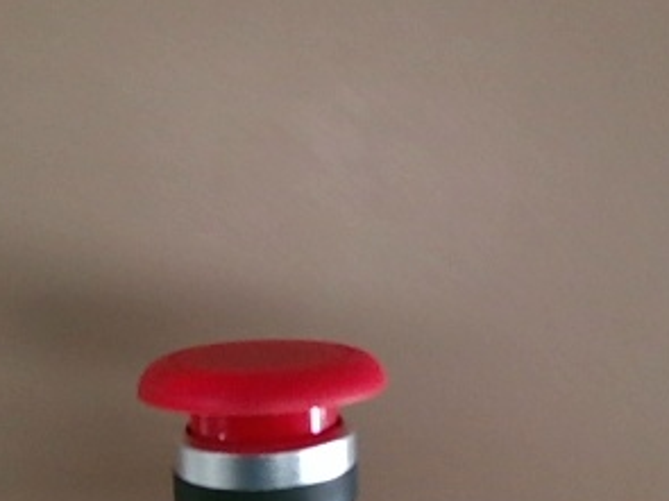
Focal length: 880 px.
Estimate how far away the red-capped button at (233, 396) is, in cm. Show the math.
Actual size ≈ 3.7 cm
Edge pixels: (139, 396), (373, 396)
Size in the image = 373 - 139 = 234 px
Distance from the camera = focal length * actual size / size in the image = 880 * 3.7 / 234 = 13.9 cm
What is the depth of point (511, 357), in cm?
40.3
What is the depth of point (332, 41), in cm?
37.8
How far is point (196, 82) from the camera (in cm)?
37.4
